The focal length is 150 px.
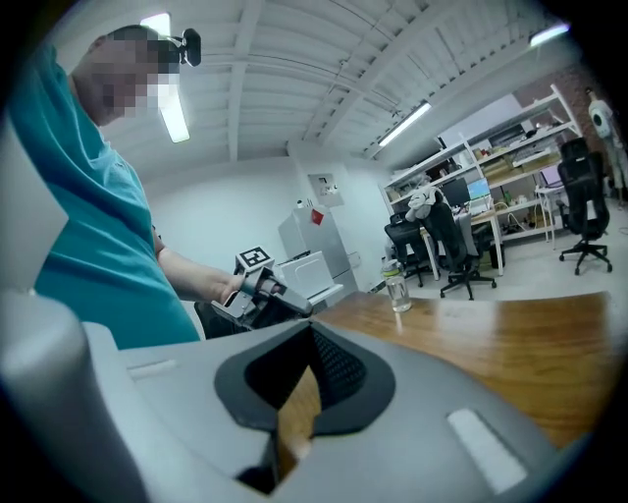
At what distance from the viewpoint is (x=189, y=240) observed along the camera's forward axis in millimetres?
2109

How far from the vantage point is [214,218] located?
232.5 cm

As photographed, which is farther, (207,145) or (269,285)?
(207,145)

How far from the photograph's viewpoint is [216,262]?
88.10 inches

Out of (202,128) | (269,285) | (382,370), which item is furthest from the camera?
(202,128)

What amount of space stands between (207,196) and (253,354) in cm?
316.3

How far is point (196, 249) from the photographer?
2136 mm

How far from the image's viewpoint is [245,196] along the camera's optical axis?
2.595m

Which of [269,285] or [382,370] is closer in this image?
[382,370]

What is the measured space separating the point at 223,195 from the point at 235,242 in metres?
0.963

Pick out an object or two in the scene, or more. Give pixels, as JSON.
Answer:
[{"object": "bottle", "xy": [395, 290]}]

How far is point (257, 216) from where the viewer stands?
2.620m

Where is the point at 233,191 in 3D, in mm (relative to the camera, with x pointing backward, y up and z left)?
(-2526, 1119, 1554)

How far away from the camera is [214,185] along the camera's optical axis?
94.71 inches

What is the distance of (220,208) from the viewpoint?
2.388 m

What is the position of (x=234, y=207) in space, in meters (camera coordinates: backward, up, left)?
(-2.486, 0.769, 1.477)

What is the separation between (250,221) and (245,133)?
1.772m

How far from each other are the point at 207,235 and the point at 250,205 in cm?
94.3
